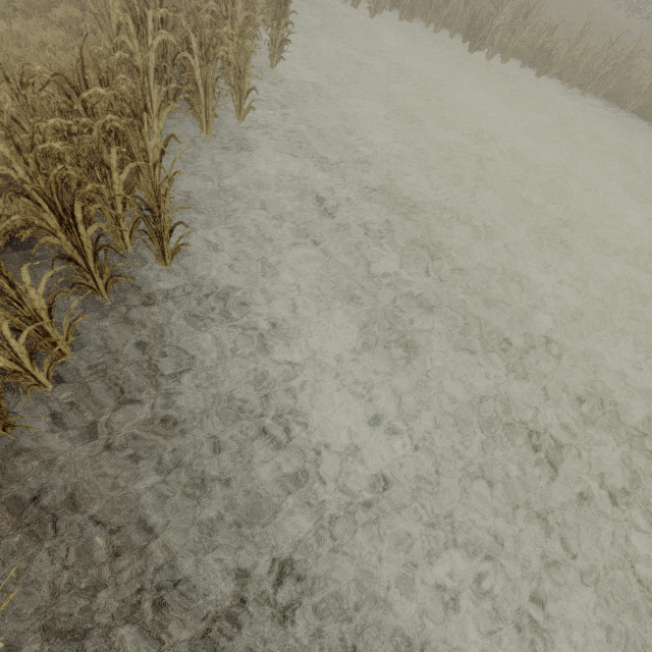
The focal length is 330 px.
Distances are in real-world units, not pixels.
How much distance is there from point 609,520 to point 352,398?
3.64 metres

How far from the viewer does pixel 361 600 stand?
308 centimetres

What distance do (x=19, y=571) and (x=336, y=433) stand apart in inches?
116

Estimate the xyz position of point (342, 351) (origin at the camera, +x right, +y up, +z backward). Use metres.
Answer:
(0.23, -0.36, -4.51)

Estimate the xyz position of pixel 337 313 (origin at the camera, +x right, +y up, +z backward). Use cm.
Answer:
(17, 19, -484)

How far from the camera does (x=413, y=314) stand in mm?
5238

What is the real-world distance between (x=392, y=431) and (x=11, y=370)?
12.6ft

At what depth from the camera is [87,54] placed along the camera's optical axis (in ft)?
19.5

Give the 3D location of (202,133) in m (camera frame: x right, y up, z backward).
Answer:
(-2.36, 3.66, -6.21)

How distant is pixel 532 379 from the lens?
5.14 m

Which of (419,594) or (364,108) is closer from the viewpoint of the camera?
(419,594)

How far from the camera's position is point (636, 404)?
5.43 meters

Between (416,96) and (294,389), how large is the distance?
1069 cm

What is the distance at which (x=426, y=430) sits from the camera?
13.8 feet

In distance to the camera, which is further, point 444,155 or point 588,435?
point 444,155

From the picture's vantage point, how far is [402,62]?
11570 millimetres

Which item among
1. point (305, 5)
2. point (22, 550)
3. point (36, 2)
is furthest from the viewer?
point (305, 5)

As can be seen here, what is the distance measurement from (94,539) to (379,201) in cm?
662

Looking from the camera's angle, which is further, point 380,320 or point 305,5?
point 305,5

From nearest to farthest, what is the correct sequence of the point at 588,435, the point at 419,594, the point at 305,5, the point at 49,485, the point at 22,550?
the point at 22,550 → the point at 49,485 → the point at 419,594 → the point at 588,435 → the point at 305,5

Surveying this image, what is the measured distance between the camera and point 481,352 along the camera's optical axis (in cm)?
517

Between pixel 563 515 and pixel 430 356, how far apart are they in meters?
2.50

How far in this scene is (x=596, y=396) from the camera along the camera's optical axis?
209 inches
